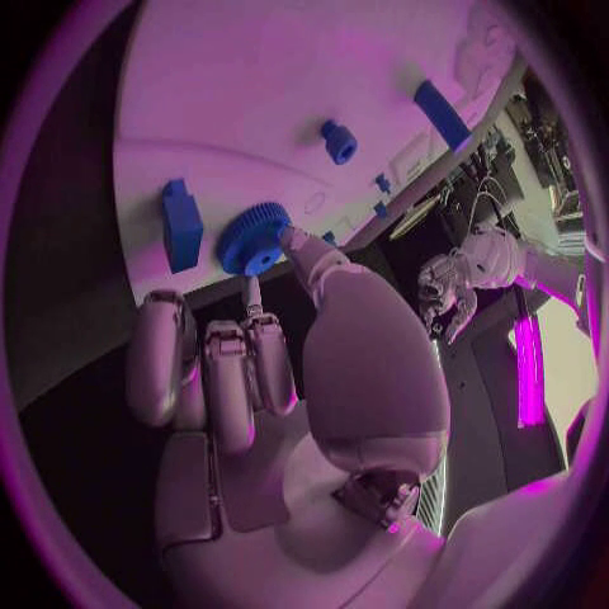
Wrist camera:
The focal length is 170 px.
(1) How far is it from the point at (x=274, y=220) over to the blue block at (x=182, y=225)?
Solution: 7.0 cm
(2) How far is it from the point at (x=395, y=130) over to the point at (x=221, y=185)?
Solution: 14.1 cm
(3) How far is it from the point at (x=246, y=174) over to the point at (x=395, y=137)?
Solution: 13.6 cm
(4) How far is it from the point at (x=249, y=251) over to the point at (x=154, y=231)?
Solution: 6.2 cm
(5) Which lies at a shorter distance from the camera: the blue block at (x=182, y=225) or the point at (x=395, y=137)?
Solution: The blue block at (x=182, y=225)
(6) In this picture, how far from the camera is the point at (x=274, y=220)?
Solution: 11.2 cm
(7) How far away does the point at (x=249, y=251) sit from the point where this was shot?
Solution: 11.3 cm
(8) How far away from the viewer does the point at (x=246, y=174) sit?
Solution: 7.9 cm
